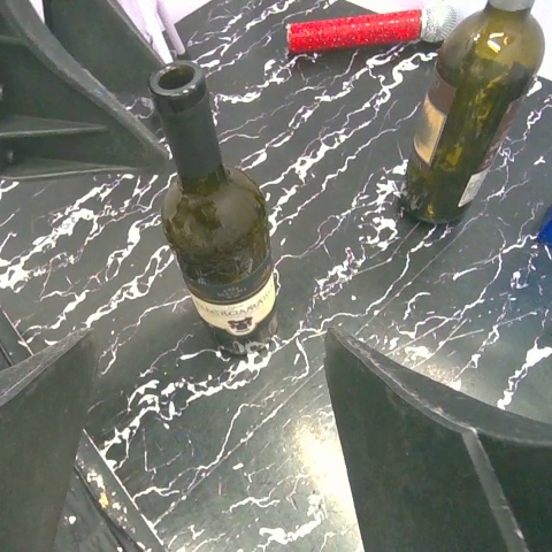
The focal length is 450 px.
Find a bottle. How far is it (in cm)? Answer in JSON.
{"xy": [491, 56], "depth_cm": 33.2}
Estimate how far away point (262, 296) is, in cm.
36.2
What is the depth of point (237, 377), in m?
0.442
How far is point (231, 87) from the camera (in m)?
0.665
